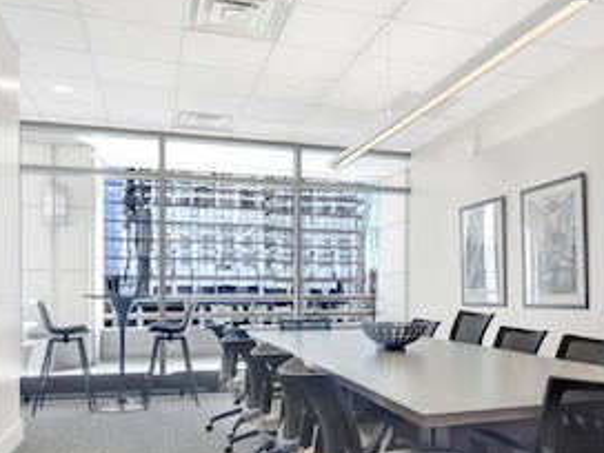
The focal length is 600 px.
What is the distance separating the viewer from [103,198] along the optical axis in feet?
23.8

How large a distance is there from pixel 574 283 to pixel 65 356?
18.0ft

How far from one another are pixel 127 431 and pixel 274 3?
3.42 m

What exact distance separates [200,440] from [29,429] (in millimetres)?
1503

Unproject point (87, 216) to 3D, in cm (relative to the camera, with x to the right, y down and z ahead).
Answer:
(-235, -6, 719)

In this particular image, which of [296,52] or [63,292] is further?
[63,292]

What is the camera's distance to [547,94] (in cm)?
499

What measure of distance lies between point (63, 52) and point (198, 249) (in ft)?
9.21

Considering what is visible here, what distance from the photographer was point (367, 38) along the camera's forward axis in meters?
4.47

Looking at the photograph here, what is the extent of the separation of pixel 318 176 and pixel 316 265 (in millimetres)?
1083

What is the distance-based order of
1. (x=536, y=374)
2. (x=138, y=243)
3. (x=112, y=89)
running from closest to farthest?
(x=536, y=374) → (x=112, y=89) → (x=138, y=243)

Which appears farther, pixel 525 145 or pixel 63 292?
pixel 63 292

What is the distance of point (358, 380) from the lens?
91.1 inches

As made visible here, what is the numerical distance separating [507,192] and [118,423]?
4.02 meters

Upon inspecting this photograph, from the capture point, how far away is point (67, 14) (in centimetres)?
435

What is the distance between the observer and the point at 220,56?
4.92m

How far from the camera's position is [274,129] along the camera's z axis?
268 inches

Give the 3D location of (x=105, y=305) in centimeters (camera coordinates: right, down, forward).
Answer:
(-223, 96, 729)

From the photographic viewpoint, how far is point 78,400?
20.9ft

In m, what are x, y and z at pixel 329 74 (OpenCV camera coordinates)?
(0.26, -1.22, 5.18)

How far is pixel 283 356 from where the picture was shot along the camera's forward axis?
10.1ft

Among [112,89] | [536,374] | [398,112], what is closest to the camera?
[536,374]
